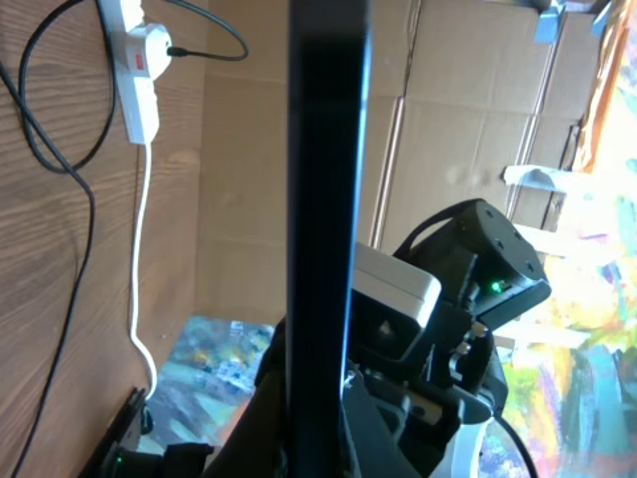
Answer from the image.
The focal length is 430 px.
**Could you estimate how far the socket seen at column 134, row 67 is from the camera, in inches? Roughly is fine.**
Looks like 19 inches.

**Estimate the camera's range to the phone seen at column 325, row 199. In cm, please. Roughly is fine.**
Close to 6 centimetres.

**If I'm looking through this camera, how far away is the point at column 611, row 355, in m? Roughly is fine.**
Close to 1.18 metres.

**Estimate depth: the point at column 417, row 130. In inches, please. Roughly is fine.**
About 39 inches from the camera.

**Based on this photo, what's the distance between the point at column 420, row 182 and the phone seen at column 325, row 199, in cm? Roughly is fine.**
~99 centimetres

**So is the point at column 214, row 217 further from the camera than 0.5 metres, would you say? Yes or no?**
Yes

